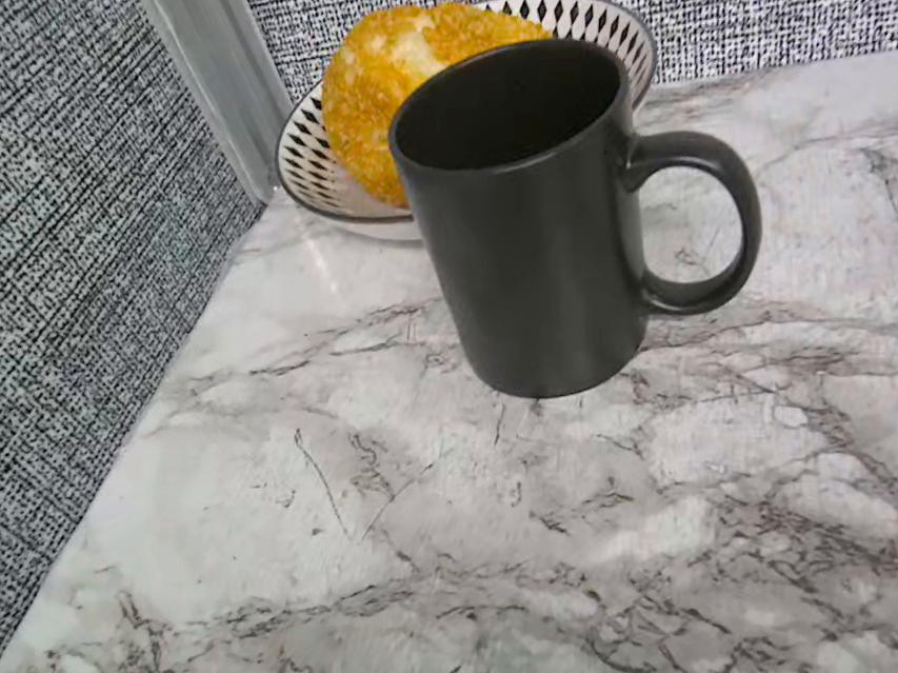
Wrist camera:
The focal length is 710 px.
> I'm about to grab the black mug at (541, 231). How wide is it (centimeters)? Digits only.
10.2
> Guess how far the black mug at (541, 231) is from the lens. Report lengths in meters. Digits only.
0.227
